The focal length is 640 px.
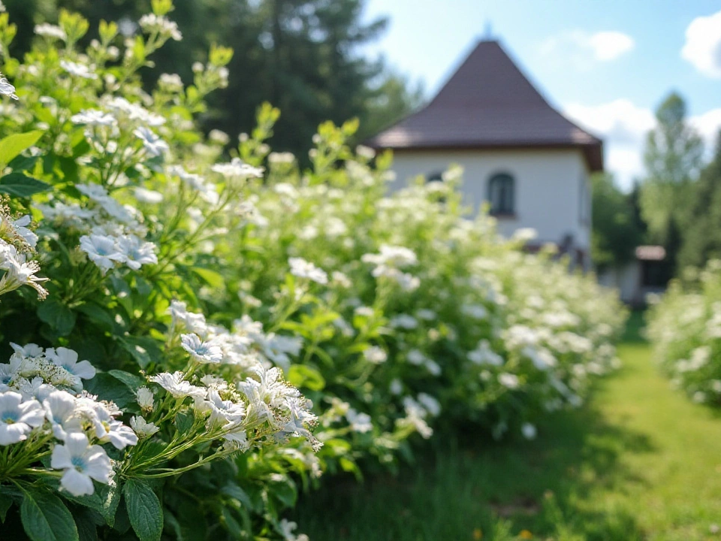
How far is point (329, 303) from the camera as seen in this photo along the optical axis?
2.52 meters

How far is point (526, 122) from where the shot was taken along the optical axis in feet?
55.7

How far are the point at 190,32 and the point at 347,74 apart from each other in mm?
9357

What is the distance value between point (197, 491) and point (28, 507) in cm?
72

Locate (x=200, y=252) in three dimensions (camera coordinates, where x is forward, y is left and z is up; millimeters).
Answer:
(2219, 560, 65)

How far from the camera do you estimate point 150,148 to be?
5.37 ft

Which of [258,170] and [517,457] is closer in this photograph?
[258,170]

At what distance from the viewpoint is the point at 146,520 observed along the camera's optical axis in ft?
3.59

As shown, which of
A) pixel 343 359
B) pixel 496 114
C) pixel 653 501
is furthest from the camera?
pixel 496 114

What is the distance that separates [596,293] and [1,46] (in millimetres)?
10313

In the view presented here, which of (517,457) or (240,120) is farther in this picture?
(240,120)

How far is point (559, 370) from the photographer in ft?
17.4

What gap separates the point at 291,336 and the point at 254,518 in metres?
0.77

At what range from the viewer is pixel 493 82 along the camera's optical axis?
59.9 feet

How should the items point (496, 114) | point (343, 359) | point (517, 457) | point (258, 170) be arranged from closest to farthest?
point (258, 170), point (343, 359), point (517, 457), point (496, 114)

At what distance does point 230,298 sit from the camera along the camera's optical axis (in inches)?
97.6

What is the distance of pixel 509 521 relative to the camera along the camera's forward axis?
291 cm

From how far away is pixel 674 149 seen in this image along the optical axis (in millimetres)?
38548

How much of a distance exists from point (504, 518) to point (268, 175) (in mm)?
2261

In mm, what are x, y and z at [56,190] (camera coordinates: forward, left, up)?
(1789, 873, 230)

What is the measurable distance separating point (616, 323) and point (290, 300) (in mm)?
9888

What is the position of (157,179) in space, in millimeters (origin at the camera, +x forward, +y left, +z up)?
(2241, 723, 322)

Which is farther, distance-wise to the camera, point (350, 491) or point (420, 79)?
point (420, 79)
